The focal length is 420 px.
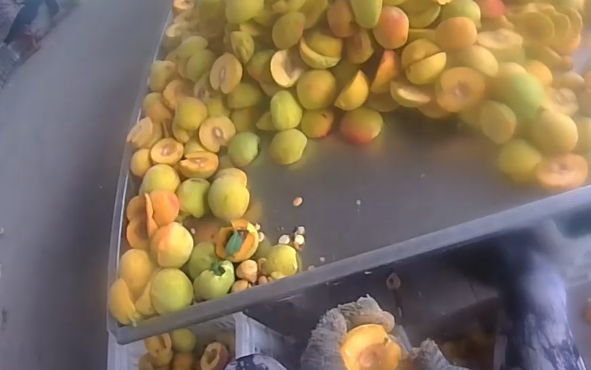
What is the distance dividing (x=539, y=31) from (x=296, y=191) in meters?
0.440

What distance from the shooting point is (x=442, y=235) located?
448 mm

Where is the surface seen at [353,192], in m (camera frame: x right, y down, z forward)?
(0.082, 0.011, 0.593)

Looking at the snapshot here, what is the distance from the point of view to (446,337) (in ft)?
1.988

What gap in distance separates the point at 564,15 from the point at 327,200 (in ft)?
1.510

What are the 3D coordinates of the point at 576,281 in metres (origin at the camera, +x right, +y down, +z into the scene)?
(0.548, 0.186, 0.680)

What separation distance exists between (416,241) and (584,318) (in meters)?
0.527

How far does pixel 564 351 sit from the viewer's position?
0.371 m

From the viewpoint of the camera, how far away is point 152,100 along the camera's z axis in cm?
80.5

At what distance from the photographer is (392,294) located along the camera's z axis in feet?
2.966

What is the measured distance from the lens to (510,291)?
438 mm

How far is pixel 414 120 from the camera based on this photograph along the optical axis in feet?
2.056

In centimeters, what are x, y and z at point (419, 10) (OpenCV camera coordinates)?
(16.7, -26.5, 57.5)

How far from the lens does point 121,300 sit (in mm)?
570

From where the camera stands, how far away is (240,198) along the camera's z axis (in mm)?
617
